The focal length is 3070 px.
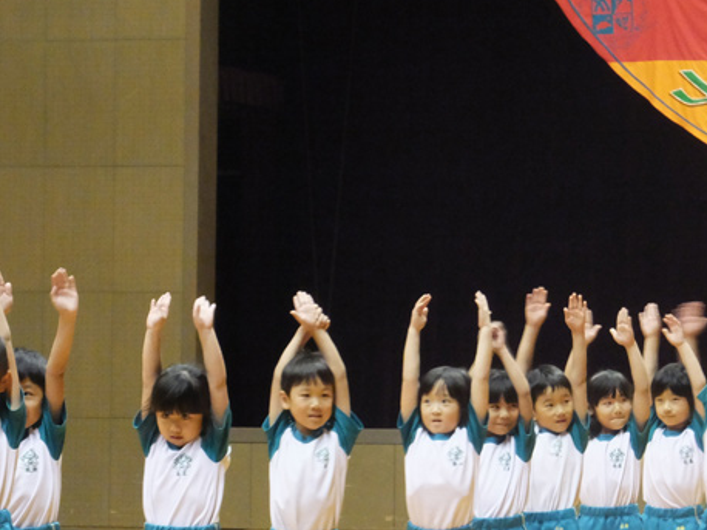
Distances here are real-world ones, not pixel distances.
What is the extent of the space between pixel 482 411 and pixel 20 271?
1966 cm

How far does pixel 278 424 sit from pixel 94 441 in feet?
64.7

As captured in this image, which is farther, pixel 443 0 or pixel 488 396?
pixel 443 0

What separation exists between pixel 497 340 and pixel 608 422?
83.7 inches

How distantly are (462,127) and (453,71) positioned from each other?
2.11 feet

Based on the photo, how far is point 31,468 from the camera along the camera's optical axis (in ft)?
36.2

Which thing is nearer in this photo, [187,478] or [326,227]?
[187,478]

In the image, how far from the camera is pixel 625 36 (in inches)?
1020

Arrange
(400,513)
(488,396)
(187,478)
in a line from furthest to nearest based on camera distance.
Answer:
(400,513) > (488,396) > (187,478)

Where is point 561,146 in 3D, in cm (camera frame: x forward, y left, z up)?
(3220, -218, 124)

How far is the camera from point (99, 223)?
3197 cm

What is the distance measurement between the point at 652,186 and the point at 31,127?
6.51 m

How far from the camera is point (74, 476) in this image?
31992 millimetres

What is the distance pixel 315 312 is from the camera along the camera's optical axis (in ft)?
39.7

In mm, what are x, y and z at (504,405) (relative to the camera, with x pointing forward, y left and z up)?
(14096, -692, -645)

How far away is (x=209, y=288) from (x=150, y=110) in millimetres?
1970

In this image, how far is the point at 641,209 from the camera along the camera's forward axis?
31780mm

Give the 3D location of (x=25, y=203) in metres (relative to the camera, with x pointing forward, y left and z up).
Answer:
(32.23, 3.44, 0.65)

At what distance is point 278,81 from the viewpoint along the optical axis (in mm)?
33778

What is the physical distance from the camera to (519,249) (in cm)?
3238

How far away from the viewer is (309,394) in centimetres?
1208

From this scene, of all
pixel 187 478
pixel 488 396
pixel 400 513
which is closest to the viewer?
pixel 187 478
